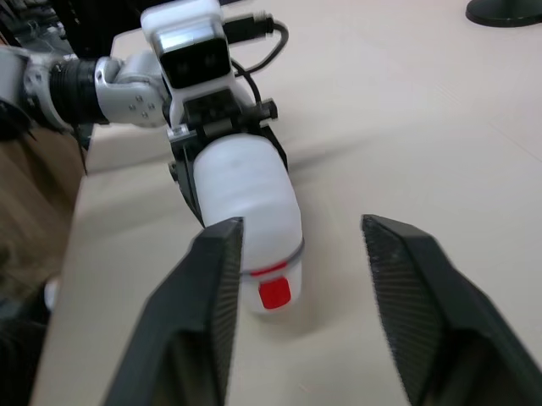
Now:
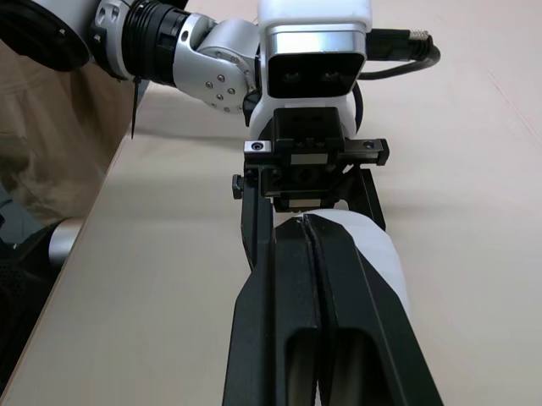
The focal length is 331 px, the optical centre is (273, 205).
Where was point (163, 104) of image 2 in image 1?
[108, 145]
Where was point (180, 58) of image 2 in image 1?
[102, 94]
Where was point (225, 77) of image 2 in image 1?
[142, 96]
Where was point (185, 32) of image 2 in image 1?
[99, 72]
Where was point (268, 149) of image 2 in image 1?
[185, 128]
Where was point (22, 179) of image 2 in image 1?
[7, 270]
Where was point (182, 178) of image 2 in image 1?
[139, 194]
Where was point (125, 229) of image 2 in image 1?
[102, 247]
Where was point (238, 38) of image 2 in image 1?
[144, 65]
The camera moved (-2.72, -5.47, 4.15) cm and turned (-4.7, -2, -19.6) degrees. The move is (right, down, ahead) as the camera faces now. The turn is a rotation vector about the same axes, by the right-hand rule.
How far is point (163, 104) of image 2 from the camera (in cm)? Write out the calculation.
Match in image 1: (108, 145)
Lens distortion: small
Corrected for the turn = (108, 145) rotated by (4.7, 2, 19.6) degrees = (152, 67)
Parallax in y = 67 - 104 = -37 px
Pixels from centre = 67 - 205 = -138 px
Depth = (focal length × move down - pixels from centre × move ahead) / parallax = (331 × (-5.47) - (-138) × 4.15) / (-37) = (-1810.57 - (-572.7)) / (-37) = -1237.87 / (-37) = 33.5 cm
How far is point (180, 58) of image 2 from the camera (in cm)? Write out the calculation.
Match in image 1: (102, 94)
Lens distortion: small
Corrected for the turn = (102, 94) rotated by (4.7, 2, 19.6) degrees = (162, 14)
Parallax in y = 14 - 58 = -44 px
Pixels from centre = 14 - 205 = -191 px
Depth = (focal length × move down - pixels from centre × move ahead) / parallax = (331 × (-5.47) - (-191) × 4.15) / (-44) = (-1810.57 - (-792.65)) / (-44) = -1017.92 / (-44) = 23.1 cm
